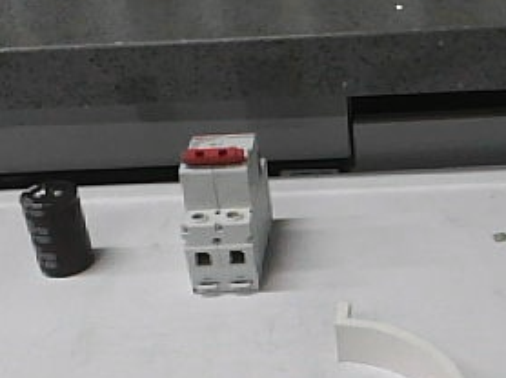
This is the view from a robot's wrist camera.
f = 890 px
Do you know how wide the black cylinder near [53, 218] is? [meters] ~0.028 meters
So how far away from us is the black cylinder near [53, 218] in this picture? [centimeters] ~47.1 centimeters
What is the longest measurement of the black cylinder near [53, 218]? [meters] ~0.052 meters
